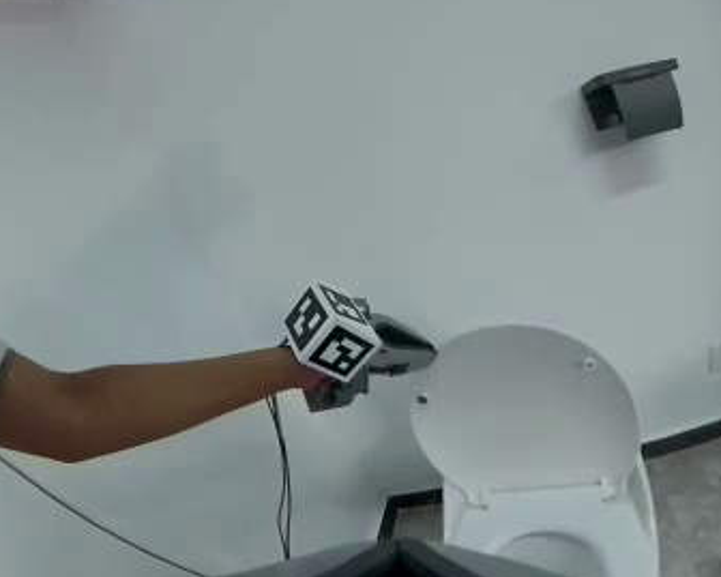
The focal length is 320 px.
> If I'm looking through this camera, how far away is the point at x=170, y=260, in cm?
87.2
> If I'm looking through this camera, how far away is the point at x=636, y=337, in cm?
66.5
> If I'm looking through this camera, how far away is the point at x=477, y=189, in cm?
70.6
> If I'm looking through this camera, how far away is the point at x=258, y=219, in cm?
88.4
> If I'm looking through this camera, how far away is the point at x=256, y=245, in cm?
91.2
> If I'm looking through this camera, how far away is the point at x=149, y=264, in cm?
79.4
